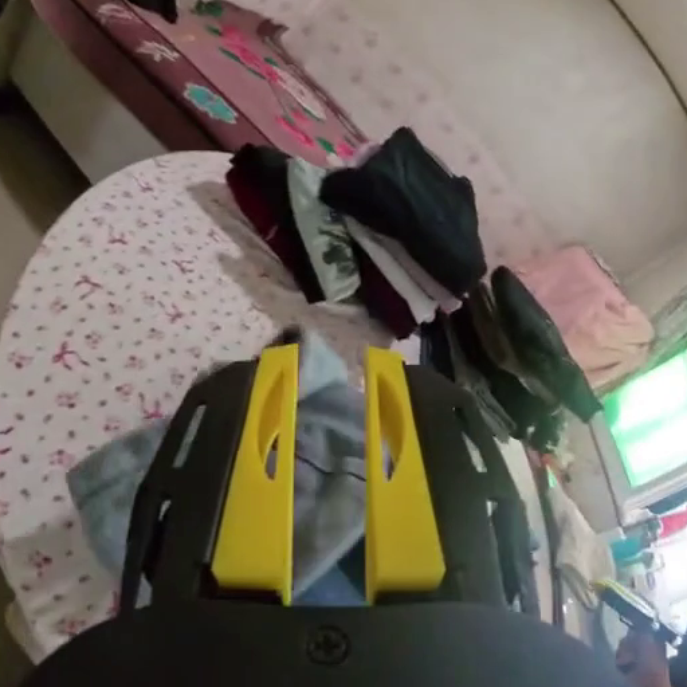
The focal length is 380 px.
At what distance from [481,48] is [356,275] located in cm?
230.5

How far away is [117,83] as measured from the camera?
804 mm

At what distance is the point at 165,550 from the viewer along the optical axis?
2.39 inches

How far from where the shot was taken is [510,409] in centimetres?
74.8

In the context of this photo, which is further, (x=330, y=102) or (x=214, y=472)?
(x=330, y=102)

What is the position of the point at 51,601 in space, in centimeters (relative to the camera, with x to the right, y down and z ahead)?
(-19.3, 17.1, 16.5)

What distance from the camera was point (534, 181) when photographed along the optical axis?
2179 millimetres

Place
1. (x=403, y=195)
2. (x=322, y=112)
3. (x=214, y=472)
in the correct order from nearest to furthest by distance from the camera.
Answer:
(x=214, y=472), (x=403, y=195), (x=322, y=112)

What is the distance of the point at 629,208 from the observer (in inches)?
80.43

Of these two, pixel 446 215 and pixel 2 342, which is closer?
pixel 2 342

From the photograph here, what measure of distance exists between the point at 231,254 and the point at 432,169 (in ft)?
1.249

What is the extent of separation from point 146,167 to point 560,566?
123.4cm

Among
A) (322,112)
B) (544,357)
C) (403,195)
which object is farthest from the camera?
(322,112)

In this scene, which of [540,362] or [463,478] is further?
[540,362]

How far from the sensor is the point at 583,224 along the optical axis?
7.243ft

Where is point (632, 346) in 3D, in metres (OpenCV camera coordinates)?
(1.581, 0.008, 1.709)

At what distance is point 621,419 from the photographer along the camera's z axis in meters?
1.803

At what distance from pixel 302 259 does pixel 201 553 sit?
1.695 ft

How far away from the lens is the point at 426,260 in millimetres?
525

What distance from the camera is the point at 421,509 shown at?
7.1cm

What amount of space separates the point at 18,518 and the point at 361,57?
2786mm

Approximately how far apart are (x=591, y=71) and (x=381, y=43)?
135.8 centimetres

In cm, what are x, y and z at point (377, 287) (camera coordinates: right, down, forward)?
(6.1, -9.9, 66.0)
